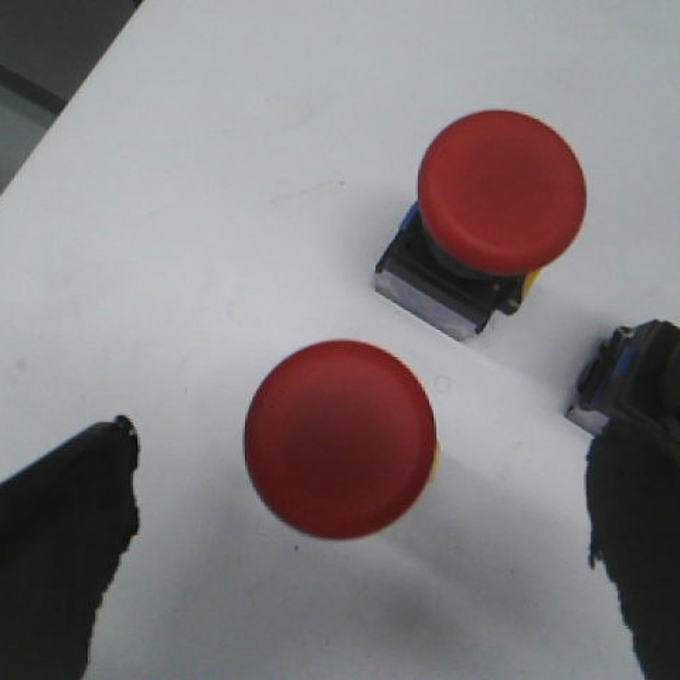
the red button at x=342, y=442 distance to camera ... 14 cm
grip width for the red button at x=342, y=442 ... 4 cm
